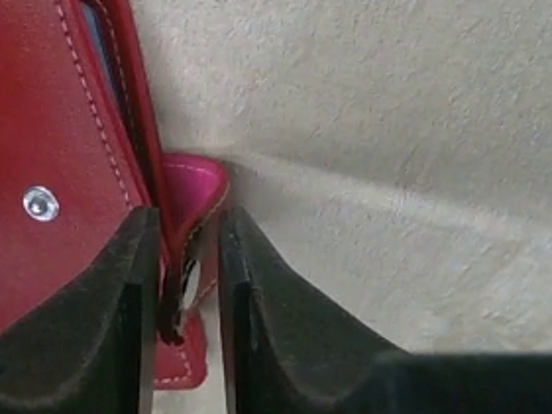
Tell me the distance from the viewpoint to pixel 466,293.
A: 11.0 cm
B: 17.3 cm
B
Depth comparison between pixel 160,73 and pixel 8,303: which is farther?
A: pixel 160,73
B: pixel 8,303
B
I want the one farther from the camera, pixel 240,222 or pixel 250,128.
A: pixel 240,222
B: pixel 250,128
B
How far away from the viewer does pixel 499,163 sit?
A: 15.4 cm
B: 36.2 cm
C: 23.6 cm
A
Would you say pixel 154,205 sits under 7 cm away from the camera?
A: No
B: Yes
A
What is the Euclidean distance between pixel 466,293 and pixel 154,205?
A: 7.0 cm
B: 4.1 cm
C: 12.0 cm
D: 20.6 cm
A
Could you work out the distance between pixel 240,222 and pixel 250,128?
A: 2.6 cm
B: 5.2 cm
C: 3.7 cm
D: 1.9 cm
C
